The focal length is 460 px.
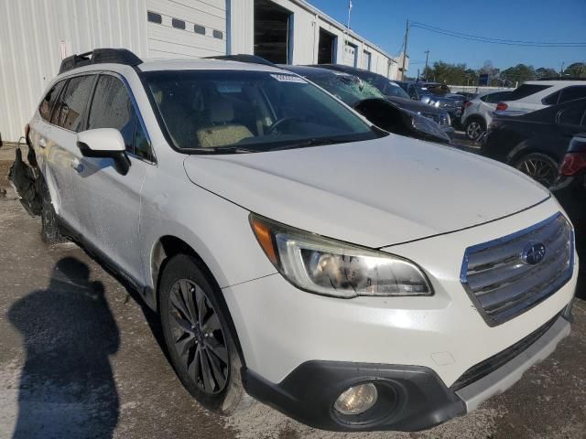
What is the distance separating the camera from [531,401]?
7.77 feet

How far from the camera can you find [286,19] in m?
17.9

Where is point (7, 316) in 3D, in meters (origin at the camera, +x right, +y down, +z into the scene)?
(-1.92, 0.66, 3.09)

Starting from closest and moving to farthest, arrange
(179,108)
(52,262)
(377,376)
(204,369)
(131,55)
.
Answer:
(377,376), (204,369), (179,108), (131,55), (52,262)

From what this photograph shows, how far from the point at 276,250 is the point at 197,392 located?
1.01 m

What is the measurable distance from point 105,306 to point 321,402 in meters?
2.16

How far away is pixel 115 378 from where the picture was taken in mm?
2486

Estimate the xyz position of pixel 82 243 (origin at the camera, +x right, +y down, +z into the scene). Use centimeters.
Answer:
(-155, 18, 338)

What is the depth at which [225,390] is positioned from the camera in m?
2.02

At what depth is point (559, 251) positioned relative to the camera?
6.81ft

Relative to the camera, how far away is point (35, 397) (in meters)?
2.31

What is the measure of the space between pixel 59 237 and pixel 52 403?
2460mm

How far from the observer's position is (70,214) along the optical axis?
11.5 ft

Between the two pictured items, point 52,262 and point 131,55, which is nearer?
point 131,55

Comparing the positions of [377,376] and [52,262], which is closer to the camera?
[377,376]

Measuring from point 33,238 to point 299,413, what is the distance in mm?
3933

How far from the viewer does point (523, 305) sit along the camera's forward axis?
182 centimetres

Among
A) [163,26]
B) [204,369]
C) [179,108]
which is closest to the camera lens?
[204,369]

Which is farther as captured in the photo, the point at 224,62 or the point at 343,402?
the point at 224,62

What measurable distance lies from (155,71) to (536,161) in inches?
193

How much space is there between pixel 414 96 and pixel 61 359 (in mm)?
15601

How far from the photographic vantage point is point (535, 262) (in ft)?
6.11

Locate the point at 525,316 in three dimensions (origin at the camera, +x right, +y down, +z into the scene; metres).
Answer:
(0.92, 0.39, 1.81)
